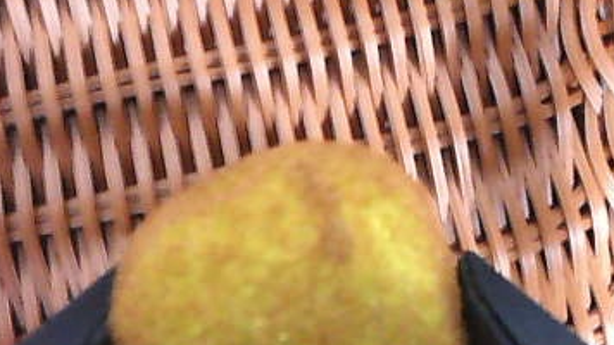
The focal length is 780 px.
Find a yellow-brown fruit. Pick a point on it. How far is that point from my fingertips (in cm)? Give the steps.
Where the fingertips would meet: pixel (309, 279), depth ≈ 12.3 cm
Yellow-brown fruit: pixel (300, 321), depth ≈ 9.6 cm
Forward = object depth - fingertip depth = 9.6 - 12.3 = -2.7 cm
Right of the fingertips ≈ -0.1 cm
Down from the fingertips ≈ -0.1 cm
Straight-line distance = sqrt(forward^2 + right^2 + down^2) = sqrt((-2.7)^2 + (-0.1)^2 + (-0.1)^2) = 2.7 cm
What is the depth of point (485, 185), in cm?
14.9
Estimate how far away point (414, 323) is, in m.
0.10
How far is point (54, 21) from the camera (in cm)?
14.4
